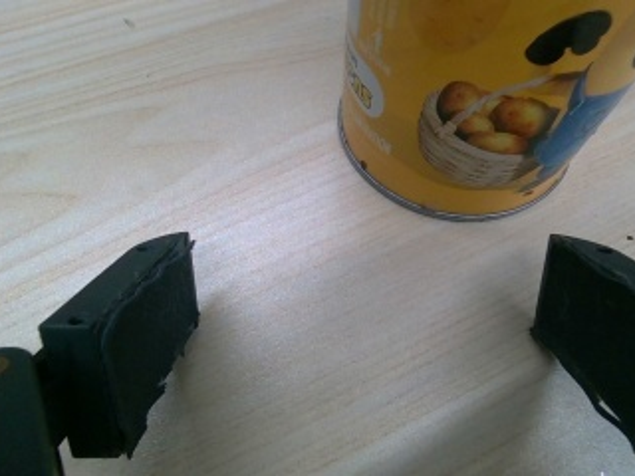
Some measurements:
how far away is the spot at pixel (x=163, y=272) from the camera in this shot
I need it in centimeters. Just the number. 7.6
Where in the image do you see a yellow chips can, and how far from the camera (in centimeters)? (x=487, y=98), 7.8 centimeters
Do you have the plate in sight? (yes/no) no
does the spot at pixel (x=62, y=74) exceed 8 centimeters in distance from the camera
(yes/no) yes
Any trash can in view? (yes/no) no
